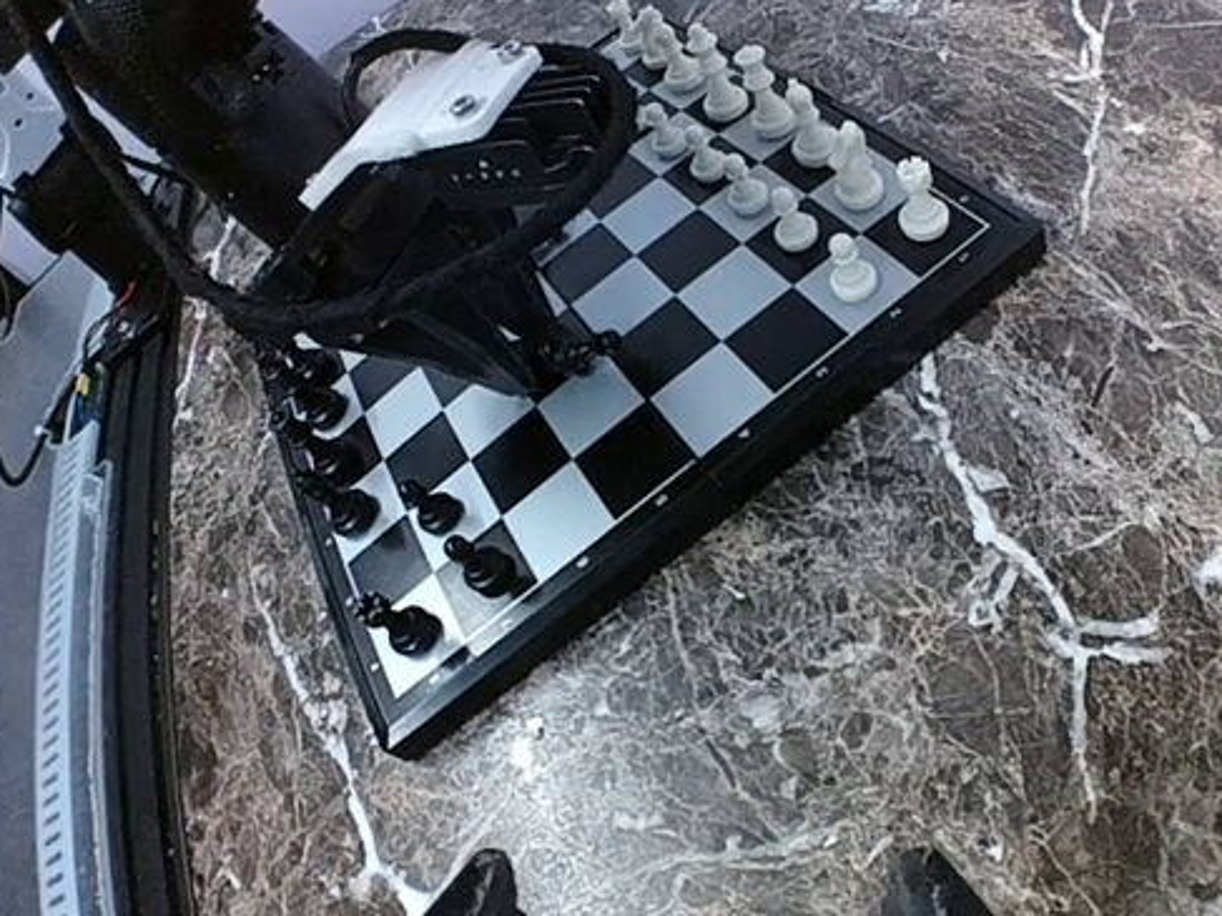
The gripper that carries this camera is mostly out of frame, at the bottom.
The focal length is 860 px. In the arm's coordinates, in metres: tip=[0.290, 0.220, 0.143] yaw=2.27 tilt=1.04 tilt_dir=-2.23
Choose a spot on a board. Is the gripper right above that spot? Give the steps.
Board: pixel (593, 480)
Where the gripper would land: (874, 910)
Offset right in the picture ≈ -0.081 m
Offset up in the picture ≈ 0.137 m
Picture right, in the arm's axes = (cos(yaw), sin(yaw)) = (cos(2.27), sin(2.27)) = (-0.644, 0.765)
Picture up, in the arm's axes = (-sin(yaw), cos(yaw)) = (-0.765, -0.644)
Move = offset right × picture right + offset up × picture up = -0.081 × (-0.644, 0.765) + 0.137 × (-0.765, -0.644) = (-0.053, -0.150) m
Target = tip + move = (0.290, 0.220) + (-0.053, -0.150) = (0.237, 0.070) m
Length of the move = √((-0.053)² + (-0.150)²) = 0.159 m
Lined up (within 0.02 m)? 0.159 ≥ 0.02, so no
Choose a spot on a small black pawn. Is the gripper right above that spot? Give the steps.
Small black pawn: pixel (488, 568)
Where the gripper would land: (874, 910)
Offset right in the picture ≈ -0.114 m
Offset up in the picture ≈ 0.107 m
Picture right, in the arm's axes = (cos(yaw), sin(yaw)) = (cos(2.27), sin(2.27)) = (-0.644, 0.765)
Picture up, in the arm's axes = (-sin(yaw), cos(yaw)) = (-0.765, -0.644)
Move = offset right × picture right + offset up × picture up = -0.114 × (-0.644, 0.765) + 0.107 × (-0.765, -0.644) = (-0.008, -0.156) m
Target = tip + move = (0.290, 0.220) + (-0.008, -0.156) = (0.282, 0.064) m
Length of the move = √((-0.008)² + (-0.156)²) = 0.156 m
Lined up (within 0.02 m)? 0.156 ≥ 0.02, so no
